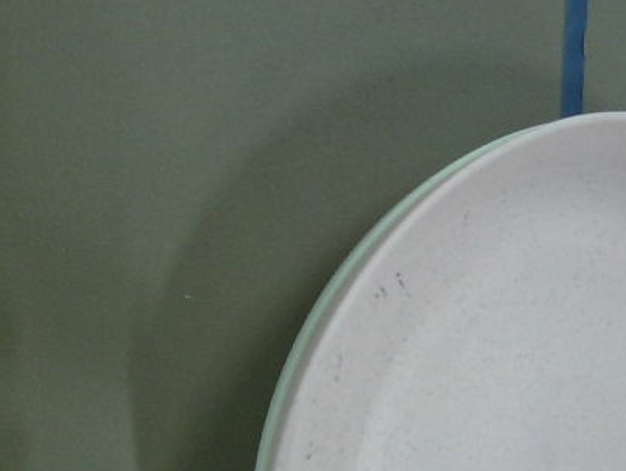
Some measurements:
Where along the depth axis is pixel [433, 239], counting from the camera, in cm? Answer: The depth is 22.5 cm.
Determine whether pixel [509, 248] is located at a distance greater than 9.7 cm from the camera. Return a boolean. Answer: True
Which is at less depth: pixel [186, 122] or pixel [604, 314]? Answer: Pixel [186, 122] is nearer the lens.
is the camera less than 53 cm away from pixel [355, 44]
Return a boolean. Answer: True
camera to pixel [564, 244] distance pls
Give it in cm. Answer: Roughly 24.8 cm.
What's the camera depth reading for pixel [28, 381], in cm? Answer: Roughly 20.8 cm from the viewpoint.
